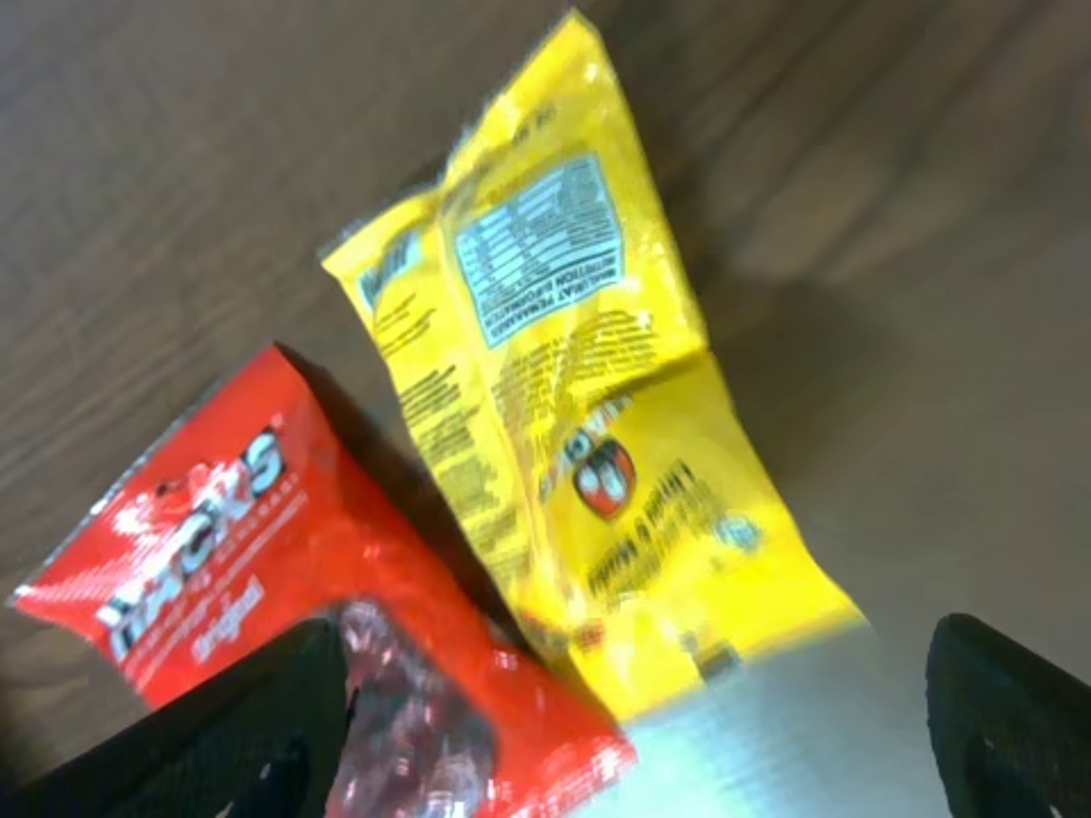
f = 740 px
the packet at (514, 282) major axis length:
15.4 centimetres
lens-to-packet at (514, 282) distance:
17.6 centimetres
